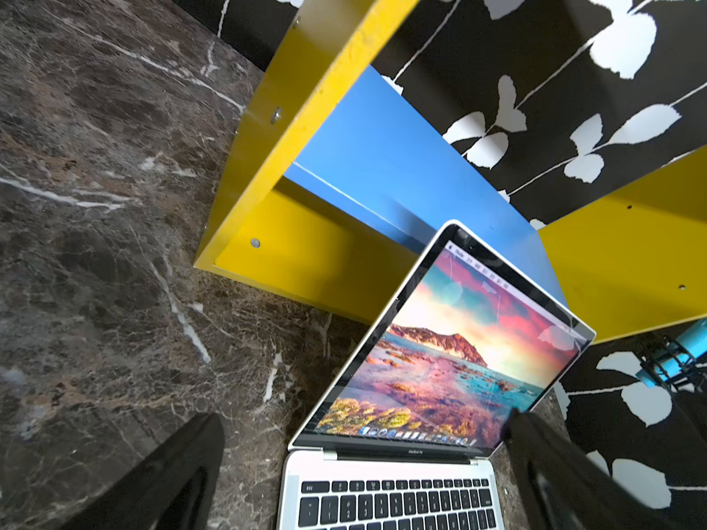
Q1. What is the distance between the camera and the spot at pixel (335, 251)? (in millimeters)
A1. It's about 358 millimeters away.

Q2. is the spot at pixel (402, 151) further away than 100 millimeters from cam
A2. Yes

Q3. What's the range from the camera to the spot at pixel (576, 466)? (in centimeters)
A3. The camera is 6.8 centimeters from the spot at pixel (576, 466).

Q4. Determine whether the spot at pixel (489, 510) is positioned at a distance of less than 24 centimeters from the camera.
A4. No

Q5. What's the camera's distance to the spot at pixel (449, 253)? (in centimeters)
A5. 19.5 centimeters from the camera.

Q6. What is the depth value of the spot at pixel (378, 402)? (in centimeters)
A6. That's 24.8 centimeters.

